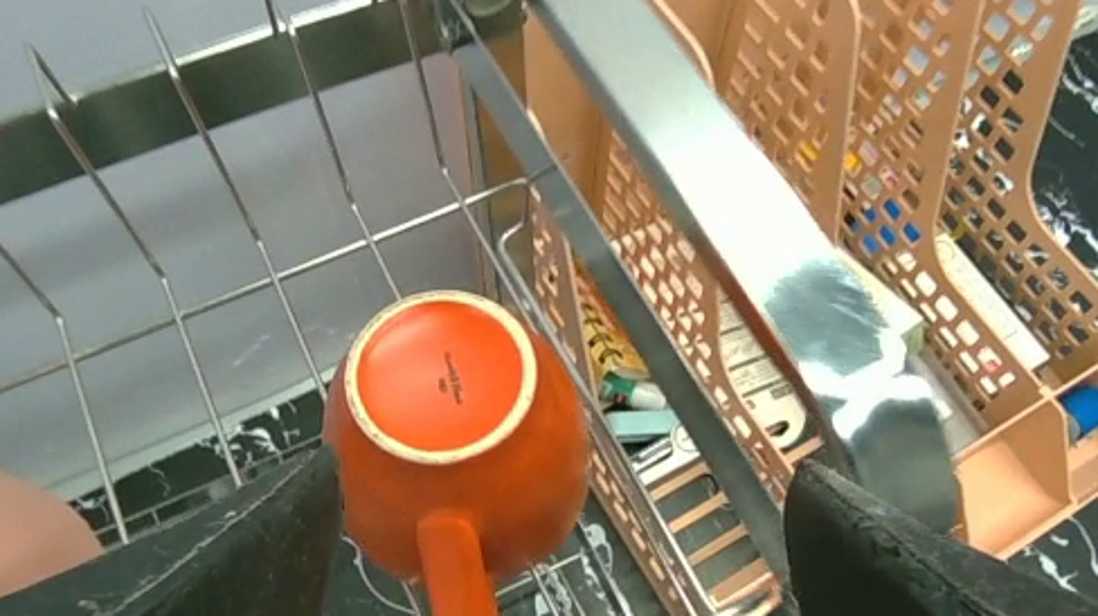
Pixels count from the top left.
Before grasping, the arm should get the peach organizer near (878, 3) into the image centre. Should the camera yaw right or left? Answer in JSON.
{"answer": "right"}

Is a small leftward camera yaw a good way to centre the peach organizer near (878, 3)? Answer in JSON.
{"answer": "no"}

